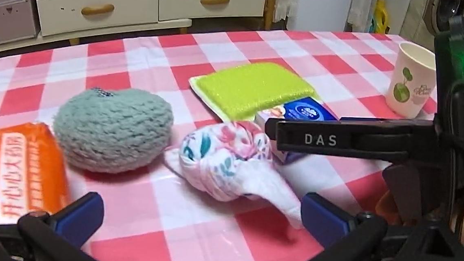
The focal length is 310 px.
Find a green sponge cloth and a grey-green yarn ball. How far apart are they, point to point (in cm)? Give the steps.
Green sponge cloth: at (242, 91), depth ~ 28.5 cm
Grey-green yarn ball: at (104, 131), depth ~ 19.3 cm
Gap across the image ~ 10.8 cm
Depth gap = 28.5 - 19.3 = 9.2 cm
Straight-line distance = sqrt(gap across the image**2 + depth gap**2) = sqrt(10.8**2 + 9.2**2) = 14.2 cm
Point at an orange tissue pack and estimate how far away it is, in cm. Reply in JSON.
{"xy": [0, 175], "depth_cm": 12.6}
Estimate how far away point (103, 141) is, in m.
0.19
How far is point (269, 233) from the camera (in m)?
0.19
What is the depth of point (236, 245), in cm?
18.4
